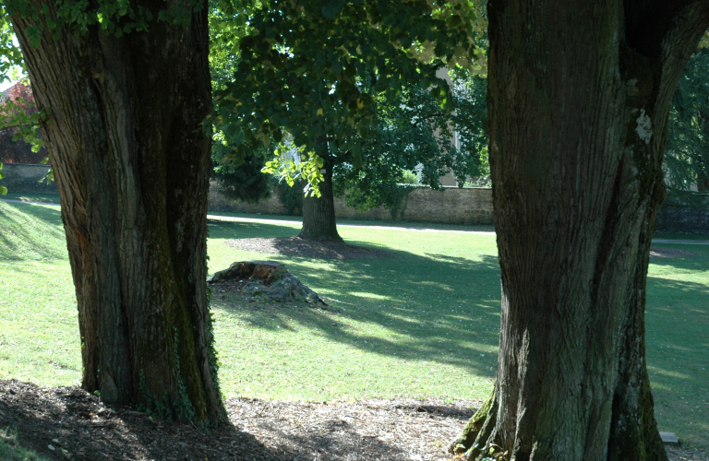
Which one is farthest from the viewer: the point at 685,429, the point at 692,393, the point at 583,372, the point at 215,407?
the point at 692,393

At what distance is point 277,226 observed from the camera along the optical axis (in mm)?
29016

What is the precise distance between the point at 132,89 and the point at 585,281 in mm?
3318

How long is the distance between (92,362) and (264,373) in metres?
3.03

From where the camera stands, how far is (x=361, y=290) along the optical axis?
1350 cm

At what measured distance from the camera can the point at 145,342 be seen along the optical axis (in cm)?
411

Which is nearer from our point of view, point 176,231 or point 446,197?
point 176,231

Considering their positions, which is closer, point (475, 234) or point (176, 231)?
point (176, 231)

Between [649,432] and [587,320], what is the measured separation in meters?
1.01

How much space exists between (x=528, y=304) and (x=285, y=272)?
808 cm

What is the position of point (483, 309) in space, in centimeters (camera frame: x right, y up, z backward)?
(276, -169, -1201)

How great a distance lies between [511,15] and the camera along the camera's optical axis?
3.55 metres

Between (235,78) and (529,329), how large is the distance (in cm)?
256

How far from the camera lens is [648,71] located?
3432 millimetres

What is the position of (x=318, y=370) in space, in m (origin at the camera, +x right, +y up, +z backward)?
(-0.47, -1.85, -7.42)

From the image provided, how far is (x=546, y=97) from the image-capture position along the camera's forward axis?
347cm

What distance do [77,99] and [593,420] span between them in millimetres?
4070

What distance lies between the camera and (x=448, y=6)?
4730mm

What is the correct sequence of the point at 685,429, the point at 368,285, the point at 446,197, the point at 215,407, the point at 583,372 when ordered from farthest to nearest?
the point at 446,197 > the point at 368,285 > the point at 685,429 > the point at 215,407 > the point at 583,372

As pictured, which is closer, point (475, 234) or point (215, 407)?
point (215, 407)

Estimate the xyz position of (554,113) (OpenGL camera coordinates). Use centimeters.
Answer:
(124, 72, -347)

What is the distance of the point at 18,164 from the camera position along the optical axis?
34562 millimetres

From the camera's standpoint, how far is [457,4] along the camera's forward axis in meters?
4.48
